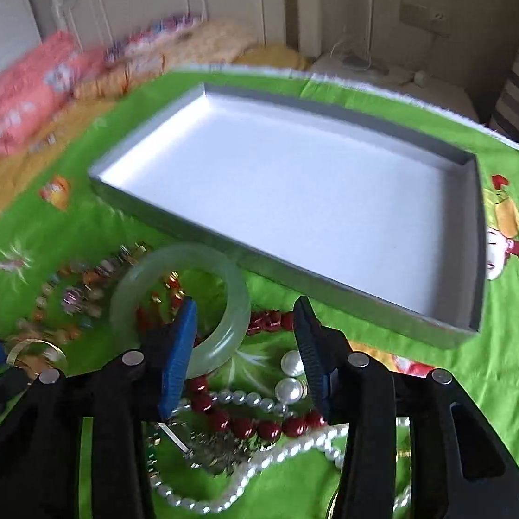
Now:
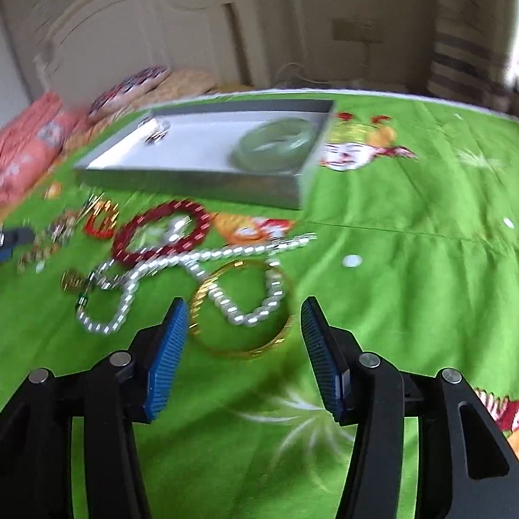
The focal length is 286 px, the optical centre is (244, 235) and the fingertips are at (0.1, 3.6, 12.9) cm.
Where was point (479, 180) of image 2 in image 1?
out of view
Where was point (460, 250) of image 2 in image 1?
out of view
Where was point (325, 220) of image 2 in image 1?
[471, 370]
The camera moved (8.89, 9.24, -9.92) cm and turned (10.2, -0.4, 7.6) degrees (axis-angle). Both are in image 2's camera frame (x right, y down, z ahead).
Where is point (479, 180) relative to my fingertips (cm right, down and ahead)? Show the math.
Same point in image 1: out of view, so can't triangulate
Depth by eye ~ 19.5 cm
Right of the camera ~ 21.9 cm
Down from the camera ~ -5.1 cm
From the fingertips = (right, down, depth) - fingertips = (21.9, -5.1, 19.5) - (0.1, 3.6, 12.9) = (21.8, -8.7, 6.6) cm
If I closed now, would that point be between the fingertips? no
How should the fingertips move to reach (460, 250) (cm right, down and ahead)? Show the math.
Same point in image 1: out of view, so can't triangulate
Depth by eye ~ 15.2 cm
Right of the camera ~ 14.6 cm
Down from the camera ~ 1.0 cm
From the fingertips = (right, down, depth) - fingertips = (14.6, 1.0, 15.2) - (0.1, 3.6, 12.9) = (14.5, -2.6, 2.3) cm
If I closed now, would that point be between the fingertips? no
